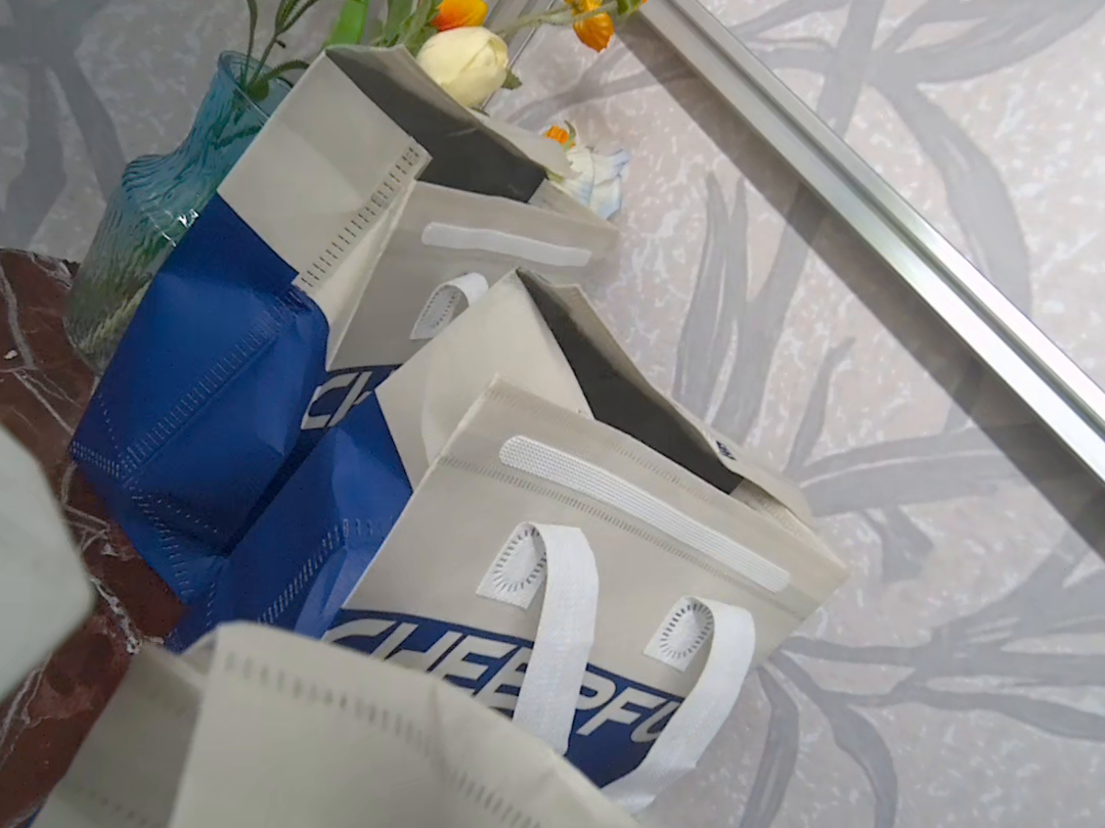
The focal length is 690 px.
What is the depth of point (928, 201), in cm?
44.6
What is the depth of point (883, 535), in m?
0.47
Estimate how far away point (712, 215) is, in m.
0.52
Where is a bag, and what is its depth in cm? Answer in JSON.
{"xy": [592, 565], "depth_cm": 24.0}
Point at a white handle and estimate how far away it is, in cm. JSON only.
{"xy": [702, 621], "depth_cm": 28.5}
